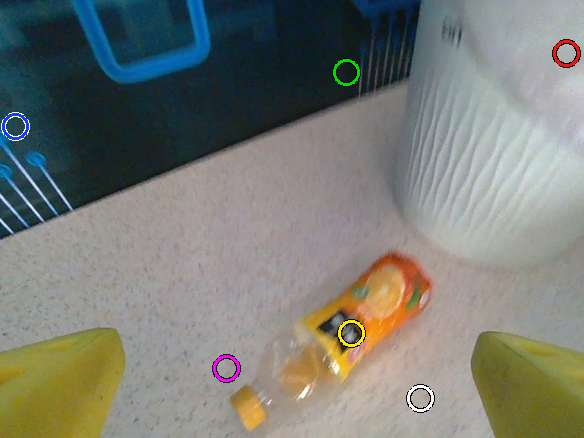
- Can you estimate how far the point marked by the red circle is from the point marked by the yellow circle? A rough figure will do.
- 24 centimeters.
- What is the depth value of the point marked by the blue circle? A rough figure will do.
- 39 centimeters.
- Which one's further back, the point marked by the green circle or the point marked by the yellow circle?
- The point marked by the green circle.
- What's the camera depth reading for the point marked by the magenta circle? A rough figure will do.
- 33 centimeters.
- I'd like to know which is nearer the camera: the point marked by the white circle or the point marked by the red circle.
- The point marked by the red circle.
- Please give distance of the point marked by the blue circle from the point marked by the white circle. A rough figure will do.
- 50 centimeters.
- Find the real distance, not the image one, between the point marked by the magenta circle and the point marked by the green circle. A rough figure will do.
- 49 centimeters.
